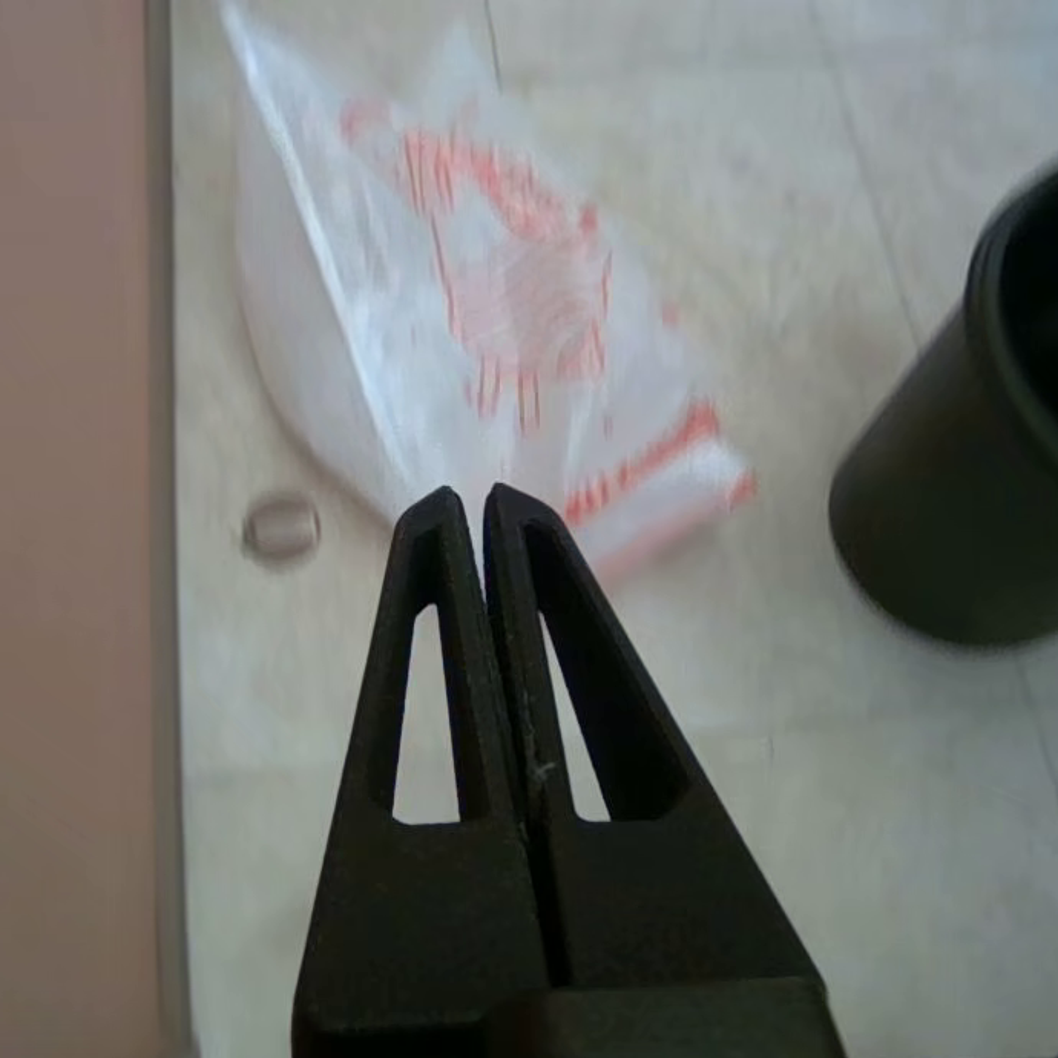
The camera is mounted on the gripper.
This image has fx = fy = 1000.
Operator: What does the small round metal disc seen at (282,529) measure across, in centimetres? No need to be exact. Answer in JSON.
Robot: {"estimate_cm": 6}
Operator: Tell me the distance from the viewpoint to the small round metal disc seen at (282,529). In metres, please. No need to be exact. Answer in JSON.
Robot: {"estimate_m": 0.76}
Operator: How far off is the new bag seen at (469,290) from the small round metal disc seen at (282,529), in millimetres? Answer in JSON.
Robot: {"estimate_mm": 226}
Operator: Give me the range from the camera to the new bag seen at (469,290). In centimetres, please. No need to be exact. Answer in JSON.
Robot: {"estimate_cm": 72}
